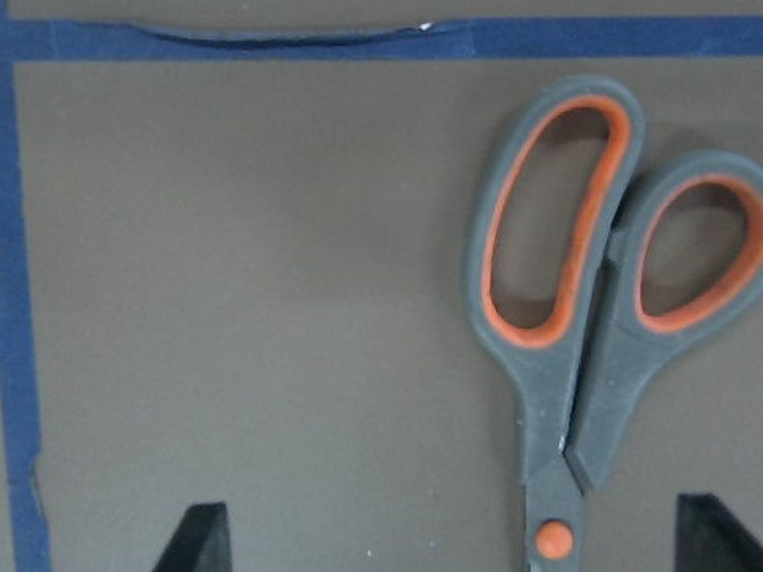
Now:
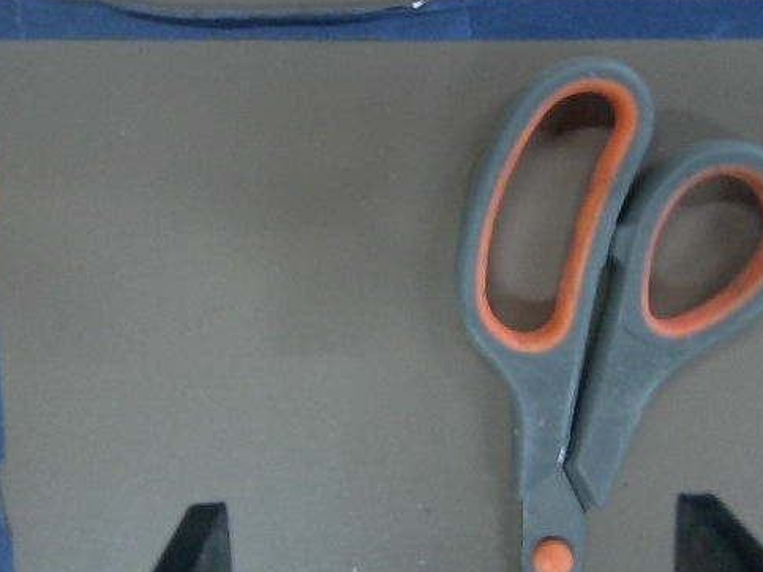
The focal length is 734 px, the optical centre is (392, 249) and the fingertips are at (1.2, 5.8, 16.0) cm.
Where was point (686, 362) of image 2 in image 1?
[676, 356]
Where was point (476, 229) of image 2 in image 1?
[481, 235]
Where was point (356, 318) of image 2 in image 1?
[369, 317]
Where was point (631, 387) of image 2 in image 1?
[625, 379]
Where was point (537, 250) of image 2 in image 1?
[538, 253]
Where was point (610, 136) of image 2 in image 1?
[605, 147]
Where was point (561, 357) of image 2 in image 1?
[560, 353]
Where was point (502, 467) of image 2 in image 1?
[506, 455]
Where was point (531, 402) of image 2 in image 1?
[533, 393]
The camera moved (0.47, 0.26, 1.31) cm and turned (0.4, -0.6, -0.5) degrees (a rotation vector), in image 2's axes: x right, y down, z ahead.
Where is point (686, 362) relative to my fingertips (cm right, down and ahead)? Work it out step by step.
In image 1: (676, 356)
Lens distortion: small
With the camera's turn undone = (676, 356) rotated by (-0.4, 0.6, 0.5) degrees = (684, 364)
Shift in x = 684 - 686 = -2 px, too small to triangulate
Depth by eye: about 17.9 cm
Right of the camera = (x - centre x) * depth / focal length = (686 - 392) * 17.9 / 734 = 7.2 cm
Down from the camera = (y - centre y) * depth / focal length = (362 - 249) * 17.9 / 734 = 2.8 cm
From the fingertips = (right, down, depth) - fingertips = (7.2, 2.8, 17.9) - (1.2, 5.8, 16.0) = (6.0, -3.0, 1.9) cm
Would closing now pinch that exact spot? no
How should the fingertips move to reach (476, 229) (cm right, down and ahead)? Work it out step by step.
In image 1: (481, 235)
Lens distortion: small
With the camera's turn undone = (481, 235) rotated by (-0.4, 0.6, 0.5) degrees = (489, 241)
Shift in x = 489 - 476 = 13 px
Pixels from centre = 489 - 392 = 97 px
Depth = (focal length * move right - pixels from centre * move ahead) / shift = (734 * 0.47 - 97 * 1.31) / 13 = (344.98 - 127.07) / 13 = 217.91 / 13 = 16.8 cm
Right of the camera = (x - centre x) * depth / focal length = (476 - 392) * 16.8 / 734 = 1.9 cm
Down from the camera = (y - centre y) * depth / focal length = (229 - 249) * 16.8 / 734 = -0.5 cm
From the fingertips = (right, down, depth) - fingertips = (1.9, -0.5, 16.8) - (1.2, 5.8, 16.0) = (0.7, -6.3, 0.8) cm
Would closing now pinch that exact spot? no
